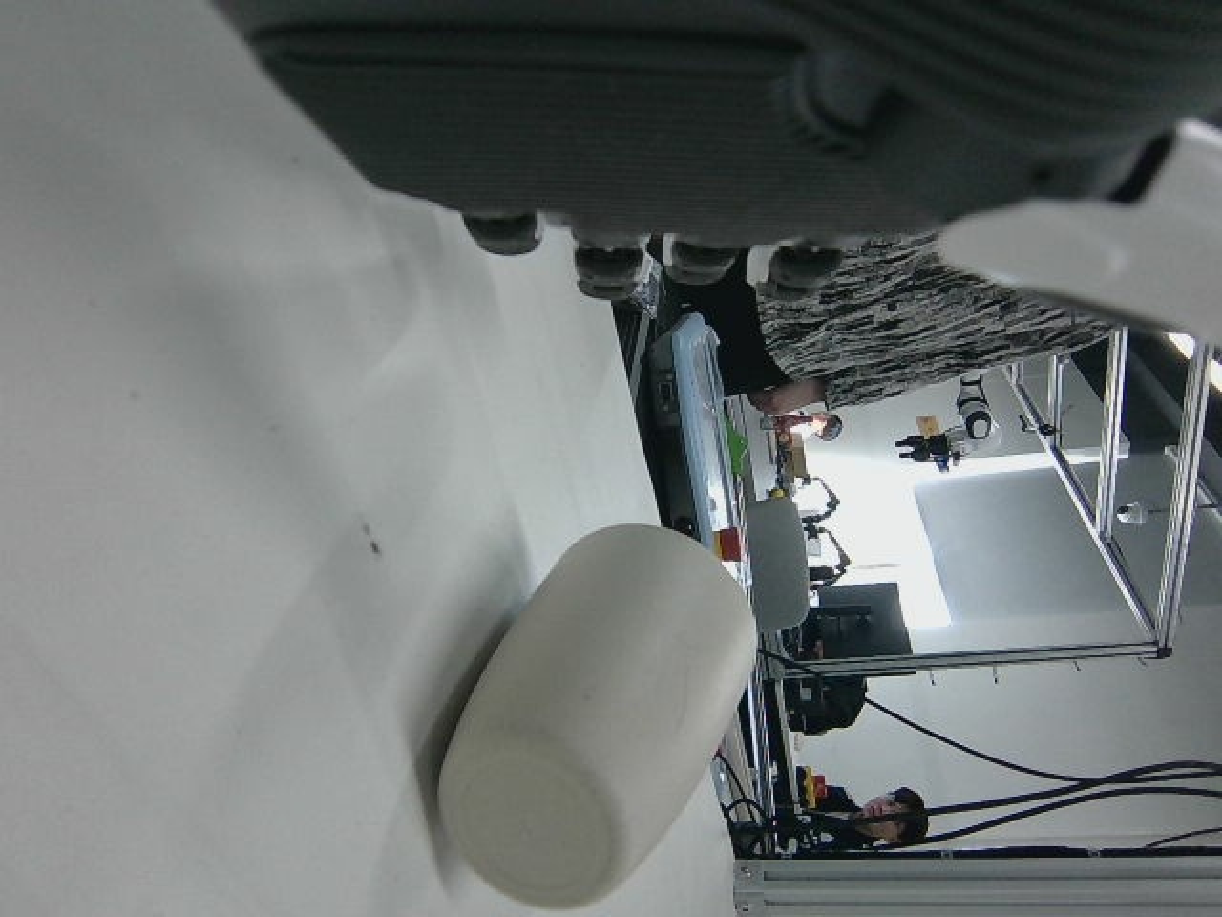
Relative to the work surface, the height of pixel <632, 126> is 0.095 m.
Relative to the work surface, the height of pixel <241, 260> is 0.000 m.
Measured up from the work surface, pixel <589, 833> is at 0.043 m.
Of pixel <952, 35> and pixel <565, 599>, pixel <565, 599> is lower.
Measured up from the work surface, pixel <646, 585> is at 0.053 m.
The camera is 0.109 m above the work surface.
